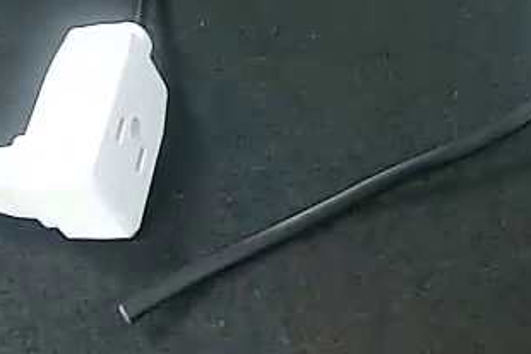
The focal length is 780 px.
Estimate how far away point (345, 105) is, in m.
0.210
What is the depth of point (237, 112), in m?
0.211
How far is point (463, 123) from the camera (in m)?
0.206
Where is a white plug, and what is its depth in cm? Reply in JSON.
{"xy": [74, 173], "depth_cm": 17.3}
